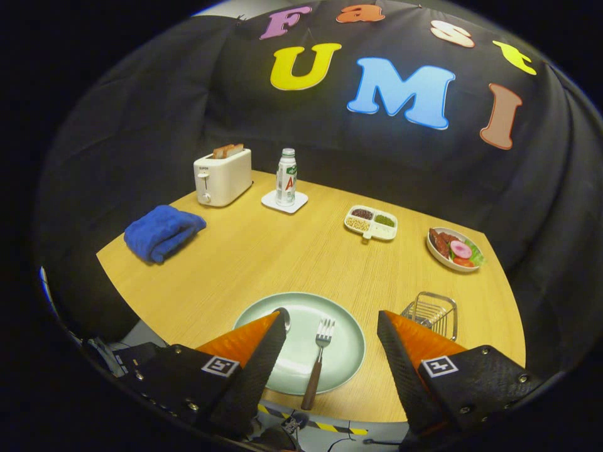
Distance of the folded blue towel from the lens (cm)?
39.4
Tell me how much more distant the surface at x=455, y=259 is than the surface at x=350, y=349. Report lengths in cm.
16.2
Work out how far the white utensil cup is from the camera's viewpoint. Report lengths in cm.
not in frame
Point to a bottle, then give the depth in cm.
x=287, y=177, 60.5 centimeters
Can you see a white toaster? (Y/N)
Y
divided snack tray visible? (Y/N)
Y
